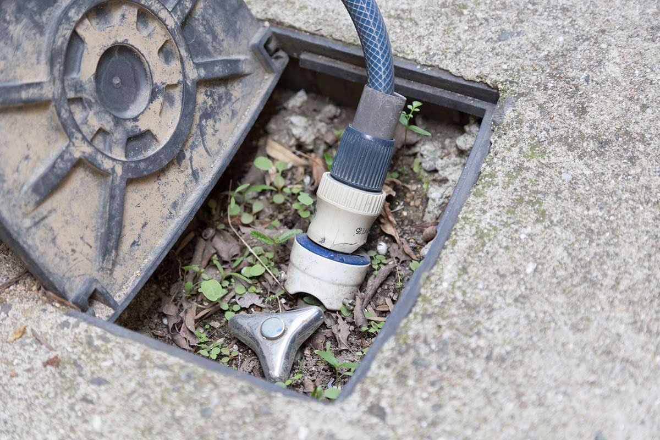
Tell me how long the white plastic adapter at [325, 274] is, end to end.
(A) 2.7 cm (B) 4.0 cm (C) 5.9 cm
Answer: B
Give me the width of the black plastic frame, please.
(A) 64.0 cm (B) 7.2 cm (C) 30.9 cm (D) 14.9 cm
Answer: D
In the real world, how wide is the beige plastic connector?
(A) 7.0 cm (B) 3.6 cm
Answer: B
